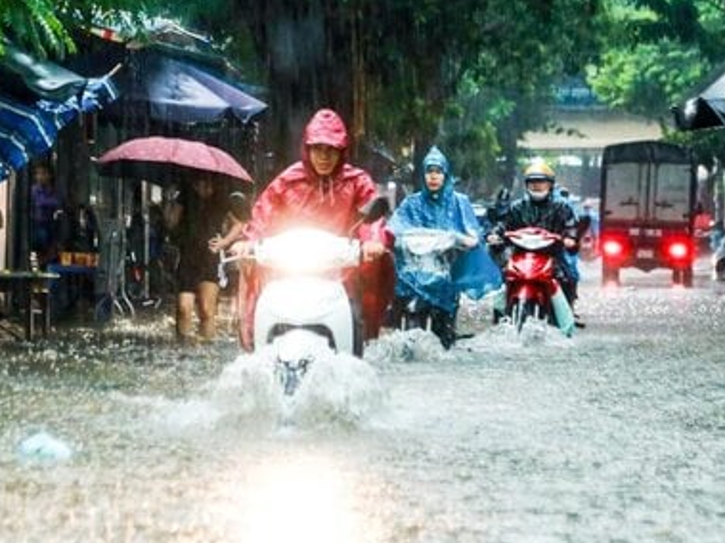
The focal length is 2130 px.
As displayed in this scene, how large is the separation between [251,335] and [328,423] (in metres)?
1.25

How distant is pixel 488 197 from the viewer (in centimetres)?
7813

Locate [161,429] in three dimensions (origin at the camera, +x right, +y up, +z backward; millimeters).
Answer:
(-1045, -821, -11142)

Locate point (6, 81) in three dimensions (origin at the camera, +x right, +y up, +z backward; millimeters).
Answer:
(-2948, 1578, -17718)

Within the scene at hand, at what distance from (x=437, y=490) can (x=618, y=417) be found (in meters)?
3.69

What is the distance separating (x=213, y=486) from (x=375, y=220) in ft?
11.6

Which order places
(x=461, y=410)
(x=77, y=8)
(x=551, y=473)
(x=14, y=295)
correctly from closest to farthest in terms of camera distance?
(x=551, y=473) < (x=461, y=410) < (x=77, y=8) < (x=14, y=295)

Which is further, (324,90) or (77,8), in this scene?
(324,90)

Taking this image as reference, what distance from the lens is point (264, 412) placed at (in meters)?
11.4

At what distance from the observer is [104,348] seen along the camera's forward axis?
18.7 metres

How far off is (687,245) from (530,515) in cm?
3451

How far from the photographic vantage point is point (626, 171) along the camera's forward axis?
44.9 metres

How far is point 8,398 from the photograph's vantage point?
13143mm

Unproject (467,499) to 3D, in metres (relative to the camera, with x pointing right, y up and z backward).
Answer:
(0.41, -0.90, -8.41)

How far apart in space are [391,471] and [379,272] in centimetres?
479

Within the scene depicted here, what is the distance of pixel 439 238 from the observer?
1844 cm

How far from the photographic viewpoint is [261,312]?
11708 mm

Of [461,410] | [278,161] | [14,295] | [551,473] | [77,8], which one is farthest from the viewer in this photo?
[278,161]

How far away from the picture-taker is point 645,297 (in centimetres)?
3361

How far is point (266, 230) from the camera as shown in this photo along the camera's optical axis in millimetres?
13201

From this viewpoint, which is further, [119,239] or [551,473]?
[119,239]

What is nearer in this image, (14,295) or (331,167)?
(331,167)

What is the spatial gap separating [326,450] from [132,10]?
942cm
